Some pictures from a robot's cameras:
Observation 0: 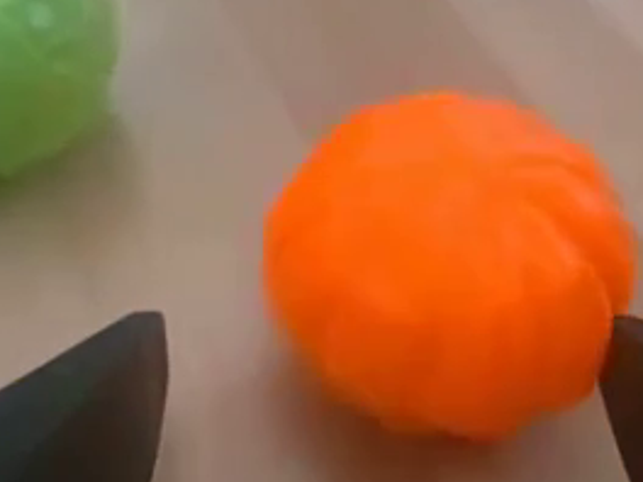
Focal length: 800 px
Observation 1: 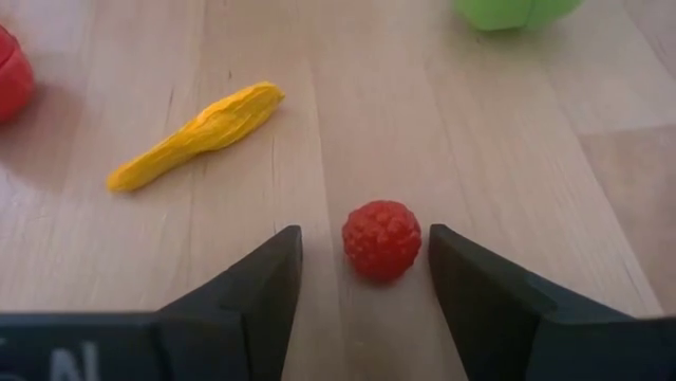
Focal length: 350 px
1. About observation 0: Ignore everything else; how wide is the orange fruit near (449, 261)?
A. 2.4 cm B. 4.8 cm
B.
